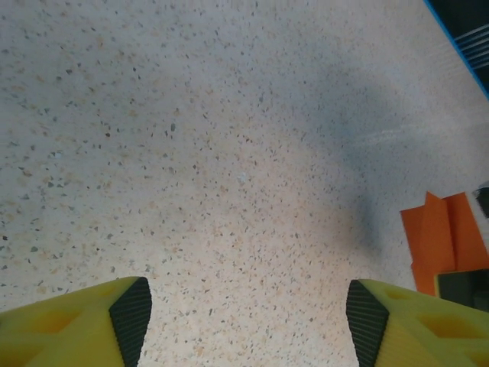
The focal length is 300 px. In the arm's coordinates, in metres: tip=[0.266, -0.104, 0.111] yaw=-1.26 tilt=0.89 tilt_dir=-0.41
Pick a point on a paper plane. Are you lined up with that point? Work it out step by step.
Paper plane: at (443, 237)
Spot straight below the gripper: (137, 261)
Gap right in the image ~ 0.232 m
Gap up in the image ~ 0.013 m
Image right, in the arm's axes = (cos(yaw), sin(yaw)) = (cos(-1.26), sin(-1.26)) = (0.306, -0.952)
Image up, in the arm's axes = (-sin(yaw), cos(yaw)) = (0.952, 0.306)
Move = gap right * image right + gap up * image up = 0.232 * (0.306, -0.952) + 0.013 * (0.952, 0.306) = (0.083, -0.217) m
Target = tip + move = (0.266, -0.104) + (0.083, -0.217) = (0.349, -0.321) m
Distance to move = sqrt(0.083**2 + (-0.217)**2) = 0.232 m
Lined up (within 0.02 m)? 0.232 >= 0.02, so no
